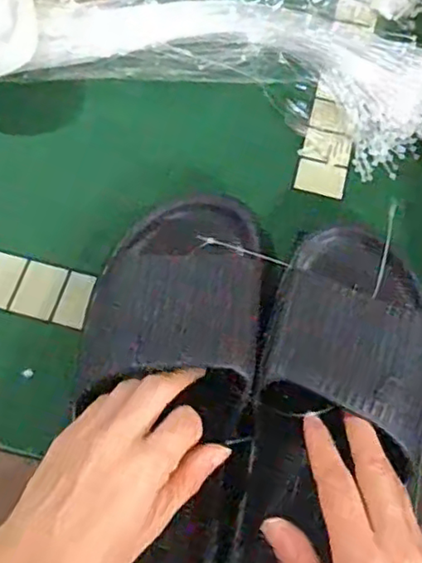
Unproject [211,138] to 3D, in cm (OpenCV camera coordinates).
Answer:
(0.1, -11.5, 47.6)

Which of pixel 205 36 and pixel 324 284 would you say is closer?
pixel 324 284

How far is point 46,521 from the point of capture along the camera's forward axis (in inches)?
12.13

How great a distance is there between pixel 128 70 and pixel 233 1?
0.11m

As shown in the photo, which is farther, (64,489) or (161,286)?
(161,286)

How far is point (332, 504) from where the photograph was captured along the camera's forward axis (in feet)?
1.04

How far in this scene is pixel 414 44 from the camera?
491 mm

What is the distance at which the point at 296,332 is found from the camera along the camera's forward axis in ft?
1.25

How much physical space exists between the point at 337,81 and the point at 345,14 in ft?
0.29

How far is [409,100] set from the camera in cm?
46.6

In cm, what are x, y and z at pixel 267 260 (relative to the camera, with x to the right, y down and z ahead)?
(3.9, -1.5, 41.7)

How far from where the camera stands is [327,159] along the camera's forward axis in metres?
0.48

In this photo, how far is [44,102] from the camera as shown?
1.610 feet

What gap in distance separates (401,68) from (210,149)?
173 millimetres

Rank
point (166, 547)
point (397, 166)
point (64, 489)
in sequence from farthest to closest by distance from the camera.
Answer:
point (397, 166)
point (166, 547)
point (64, 489)

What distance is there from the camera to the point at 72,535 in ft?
1.00

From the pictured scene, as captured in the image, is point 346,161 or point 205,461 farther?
point 346,161

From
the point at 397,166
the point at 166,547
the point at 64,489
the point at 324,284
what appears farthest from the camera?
the point at 397,166

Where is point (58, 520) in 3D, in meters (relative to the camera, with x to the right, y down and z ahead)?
(-0.073, 0.114, 0.307)

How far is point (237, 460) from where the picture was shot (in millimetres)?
364

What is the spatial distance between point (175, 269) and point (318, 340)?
0.360 feet

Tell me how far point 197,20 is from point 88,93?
0.11 m

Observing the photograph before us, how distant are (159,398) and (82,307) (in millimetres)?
108
